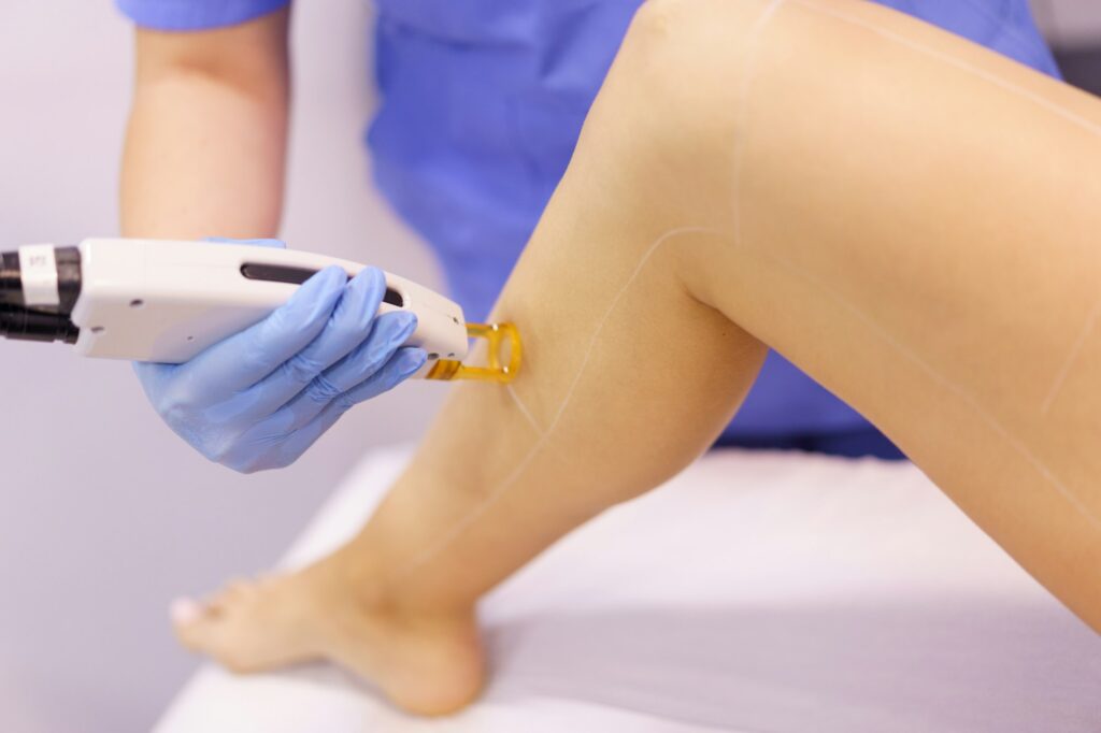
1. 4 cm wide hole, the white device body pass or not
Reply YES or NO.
NO
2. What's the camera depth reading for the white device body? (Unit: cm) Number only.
86.9
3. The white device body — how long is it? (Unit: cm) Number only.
20.0
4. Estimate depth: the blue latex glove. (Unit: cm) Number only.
93.6
